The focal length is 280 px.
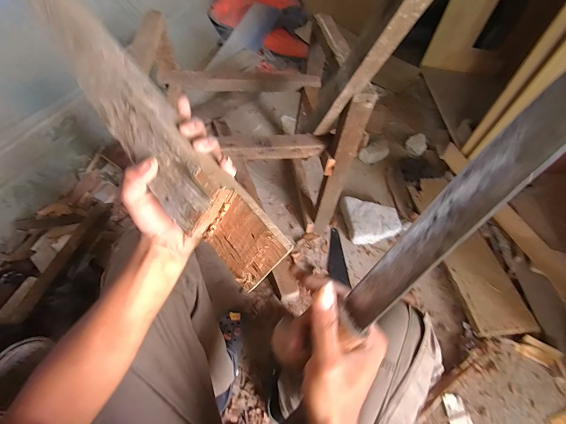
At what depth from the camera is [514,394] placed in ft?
2.554

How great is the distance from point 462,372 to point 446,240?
83.4 cm

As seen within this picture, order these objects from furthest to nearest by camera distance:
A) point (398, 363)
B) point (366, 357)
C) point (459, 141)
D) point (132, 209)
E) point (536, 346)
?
point (459, 141) > point (536, 346) > point (398, 363) > point (132, 209) > point (366, 357)

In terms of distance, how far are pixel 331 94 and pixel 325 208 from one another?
0.384 metres

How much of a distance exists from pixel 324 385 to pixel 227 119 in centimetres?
138.5

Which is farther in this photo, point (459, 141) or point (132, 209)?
point (459, 141)

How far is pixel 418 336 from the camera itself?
14.33 inches

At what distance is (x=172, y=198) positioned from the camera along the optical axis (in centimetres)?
26.1

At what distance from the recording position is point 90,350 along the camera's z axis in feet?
0.978

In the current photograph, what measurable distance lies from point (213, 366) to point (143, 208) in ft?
1.594

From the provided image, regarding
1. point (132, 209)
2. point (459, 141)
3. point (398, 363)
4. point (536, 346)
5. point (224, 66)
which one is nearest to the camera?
point (132, 209)

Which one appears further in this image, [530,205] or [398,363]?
[530,205]

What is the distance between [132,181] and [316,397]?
0.820 ft

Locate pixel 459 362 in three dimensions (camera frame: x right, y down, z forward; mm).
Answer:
(517, 442, 828)

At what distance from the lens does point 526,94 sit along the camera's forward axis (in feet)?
3.462

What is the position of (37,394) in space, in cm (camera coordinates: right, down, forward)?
(-24.5, 18.3, 28.3)

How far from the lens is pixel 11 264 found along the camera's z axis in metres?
0.857

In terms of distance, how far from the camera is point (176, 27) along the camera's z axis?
1.629m

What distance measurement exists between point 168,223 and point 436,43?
215.2 centimetres

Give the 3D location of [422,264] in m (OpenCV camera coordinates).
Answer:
(0.095, 0.036, 0.193)

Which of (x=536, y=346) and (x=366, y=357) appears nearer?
(x=366, y=357)

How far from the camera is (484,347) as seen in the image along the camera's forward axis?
0.856m

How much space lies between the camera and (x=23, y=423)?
27.4cm
